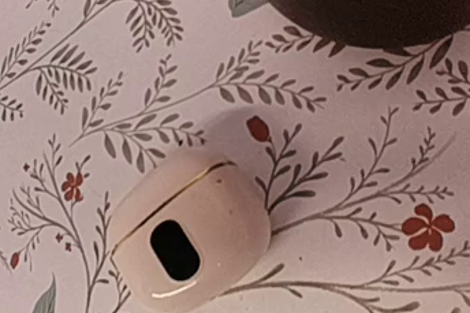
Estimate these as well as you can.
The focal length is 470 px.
Prompt: From where this photo was taken, how far away is the cream-white charging case?
A) 21.3 centimeters
B) 13.5 centimeters
Response: B

Prompt: Determine the physical width of the cream-white charging case.
A) 2.4 centimeters
B) 5.2 centimeters
Response: B

